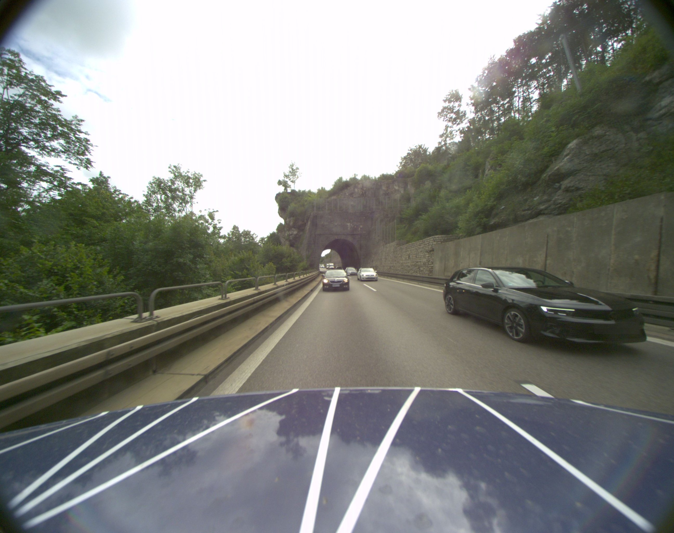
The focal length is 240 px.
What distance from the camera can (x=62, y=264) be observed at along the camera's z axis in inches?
387

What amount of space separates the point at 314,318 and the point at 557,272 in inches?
329

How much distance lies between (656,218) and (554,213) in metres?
6.80

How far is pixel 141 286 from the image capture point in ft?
39.7

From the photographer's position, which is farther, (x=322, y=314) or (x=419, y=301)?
(x=419, y=301)

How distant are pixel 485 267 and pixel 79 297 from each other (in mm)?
17905

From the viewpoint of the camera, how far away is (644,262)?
19.0 feet

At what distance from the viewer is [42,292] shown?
857cm

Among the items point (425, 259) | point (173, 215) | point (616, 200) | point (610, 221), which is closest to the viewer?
point (610, 221)

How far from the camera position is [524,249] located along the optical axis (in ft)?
31.5

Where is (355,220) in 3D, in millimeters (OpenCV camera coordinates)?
(3816, -10994, 53407)

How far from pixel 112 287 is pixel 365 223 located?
1837 inches

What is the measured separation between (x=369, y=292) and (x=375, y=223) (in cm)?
3943

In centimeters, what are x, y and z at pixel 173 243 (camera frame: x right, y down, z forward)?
(-925, -141, 1327)

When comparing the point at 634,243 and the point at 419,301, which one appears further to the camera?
the point at 419,301

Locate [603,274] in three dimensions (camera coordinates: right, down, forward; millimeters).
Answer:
(7476, 144, 6660)

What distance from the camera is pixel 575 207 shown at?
9519 mm

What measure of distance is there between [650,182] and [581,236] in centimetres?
366

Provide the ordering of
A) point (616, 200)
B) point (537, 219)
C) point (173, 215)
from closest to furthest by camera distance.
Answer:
point (616, 200)
point (537, 219)
point (173, 215)

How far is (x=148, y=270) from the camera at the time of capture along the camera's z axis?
12.1 metres

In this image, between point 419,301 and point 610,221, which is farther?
point 419,301

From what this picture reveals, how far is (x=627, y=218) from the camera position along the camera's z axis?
6174mm

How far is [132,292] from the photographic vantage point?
12.0 m
